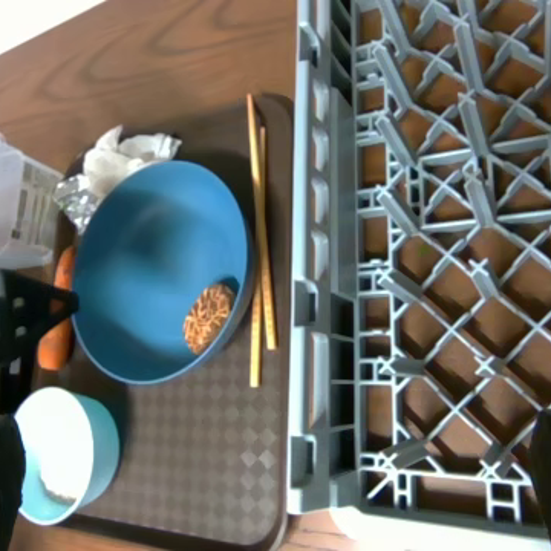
How should I move — left/right, up/down — so the gripper aims at the brown tray at pixel (x=196, y=495) in centimetres? Answer: 7.5 cm left, 28.0 cm down
In this wrist-cam shot, is the blue plate at pixel (x=166, y=245) right of the fingers? Answer: nope
How far should the end effector advance along its axis to be level with the brown tray at pixel (x=196, y=495) in centimetres? Answer: approx. 23.7 cm
how far do I still have to push forward to be even with the blue plate at pixel (x=166, y=245)
(in centimetres) Answer: approx. 39.2 cm
